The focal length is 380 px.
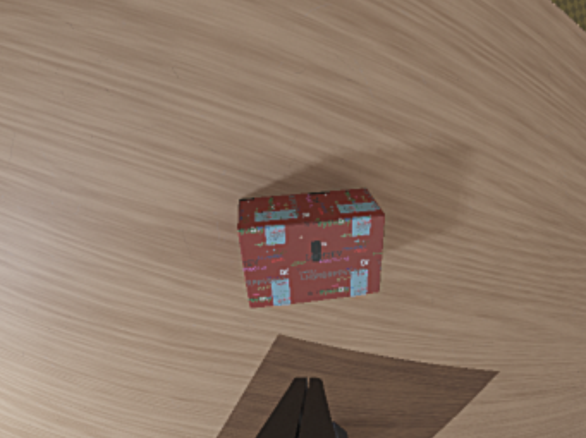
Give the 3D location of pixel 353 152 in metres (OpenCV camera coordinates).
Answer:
(0.041, -0.046, 0.254)

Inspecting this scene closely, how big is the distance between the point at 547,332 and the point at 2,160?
1.941ft

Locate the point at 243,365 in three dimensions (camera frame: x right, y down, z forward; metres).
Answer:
(-0.049, 0.137, 0.340)

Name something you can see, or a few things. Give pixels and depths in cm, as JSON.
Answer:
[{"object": "box", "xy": [310, 246], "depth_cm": 23.4}]

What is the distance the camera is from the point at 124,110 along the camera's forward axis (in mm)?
223

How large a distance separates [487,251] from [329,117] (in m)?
0.193

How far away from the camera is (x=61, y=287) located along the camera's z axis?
0.280 m

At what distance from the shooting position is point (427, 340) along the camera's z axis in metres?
0.356

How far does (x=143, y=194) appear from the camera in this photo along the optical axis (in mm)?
252

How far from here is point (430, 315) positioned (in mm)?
338

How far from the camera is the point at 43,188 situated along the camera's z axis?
24.0cm

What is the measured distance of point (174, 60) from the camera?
21.3 centimetres

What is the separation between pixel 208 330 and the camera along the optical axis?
12.39 inches
